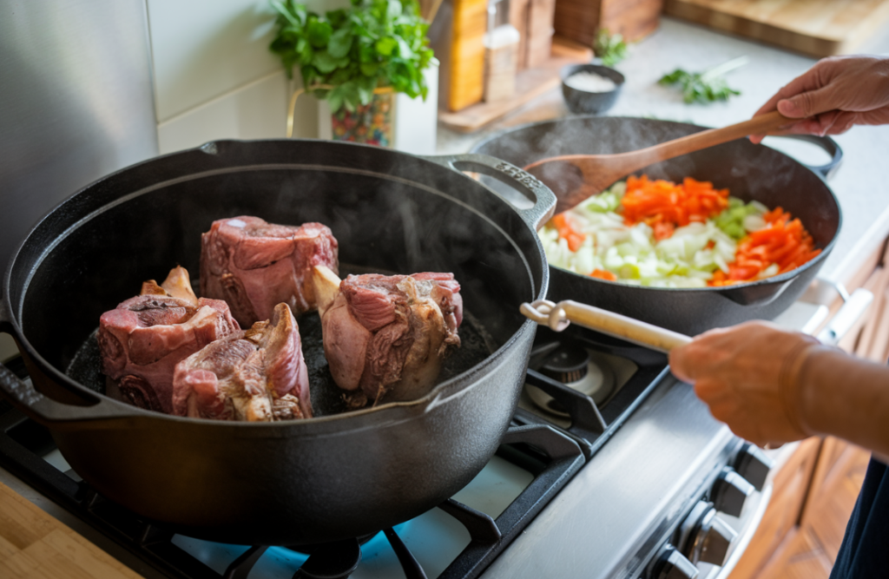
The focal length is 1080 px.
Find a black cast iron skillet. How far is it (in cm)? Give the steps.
Location: (699, 165)
Edges: (475, 151), (826, 255)
Size in pixels = √((826 - 475)² + (255 - 151)²) = 366 px
Physical size ≈ 29.4 cm
Depth = focal length · physical size / size in pixels = 1080 · 29.4 / 366 = 86.8 cm
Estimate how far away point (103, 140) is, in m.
0.746
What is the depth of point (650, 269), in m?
0.863
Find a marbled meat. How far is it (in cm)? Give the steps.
Location: (389, 332)
Edges: (325, 352), (461, 309)
Size in pixels = √((461 - 325)² + (352 - 309)²) = 143 px
Physical size ≈ 8.8 cm
Depth = focal length · physical size / size in pixels = 1080 · 8.8 / 143 = 66.5 cm
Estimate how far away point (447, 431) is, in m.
0.565
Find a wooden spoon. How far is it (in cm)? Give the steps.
Location: (618, 167)
Edges: (546, 185), (793, 121)
Size in pixels = √((793 - 546)² + (185 - 121)²) = 255 px
Physical size ≈ 19.7 cm
Depth = focal length · physical size / size in pixels = 1080 · 19.7 / 255 = 83.4 cm
